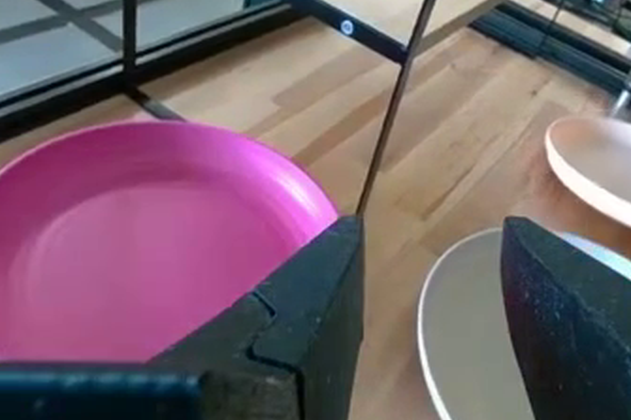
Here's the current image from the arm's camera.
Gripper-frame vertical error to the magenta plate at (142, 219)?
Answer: 11 cm down
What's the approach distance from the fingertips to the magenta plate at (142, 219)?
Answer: approx. 22 cm
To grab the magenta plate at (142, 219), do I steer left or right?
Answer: left
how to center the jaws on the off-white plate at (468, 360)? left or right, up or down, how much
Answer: 3 cm right, 18 cm down
